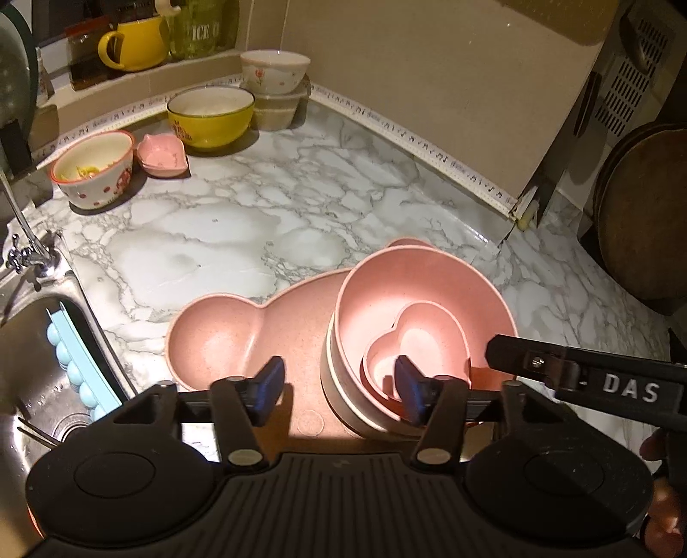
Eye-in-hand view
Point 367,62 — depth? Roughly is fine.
About 403 millimeters.
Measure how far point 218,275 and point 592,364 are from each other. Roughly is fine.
About 302 millimeters.
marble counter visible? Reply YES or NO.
YES.
